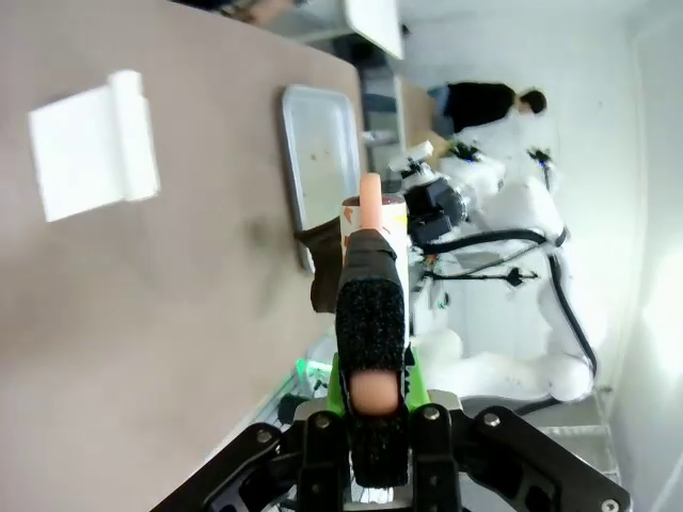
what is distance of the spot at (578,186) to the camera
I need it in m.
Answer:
3.22 m
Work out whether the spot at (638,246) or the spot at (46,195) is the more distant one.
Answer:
the spot at (638,246)
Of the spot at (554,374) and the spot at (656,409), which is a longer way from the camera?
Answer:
the spot at (656,409)
